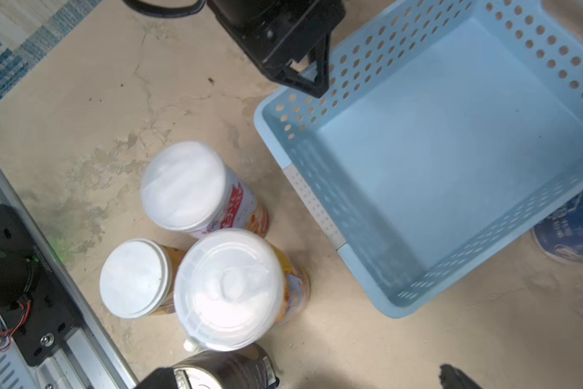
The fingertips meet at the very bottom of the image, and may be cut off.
Along the gripper's forward direction, how far do the fingertips have left to the light blue basket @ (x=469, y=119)?
A) 0.267 metres
B) 0.123 metres
A) 0.267 metres
Is the pink-labelled can beyond where the jaws end up after a 0.3 metres advance along their pointing direction?
A) No
B) Yes
A) No
Horizontal and vertical move so the jaws point at the light blue basket?
A) right 0.179 metres, up 0.051 metres
B) right 0.179 metres, down 0.051 metres
C) left 0.179 metres, down 0.051 metres
D) left 0.179 metres, up 0.051 metres
A) right 0.179 metres, up 0.051 metres
Need the vertical delta between the gripper's pointing axis and the pink-labelled can in tool coordinates.
Up 0.015 metres.
left or right to line up w/ the pink-labelled can?
A) left
B) right
A) left
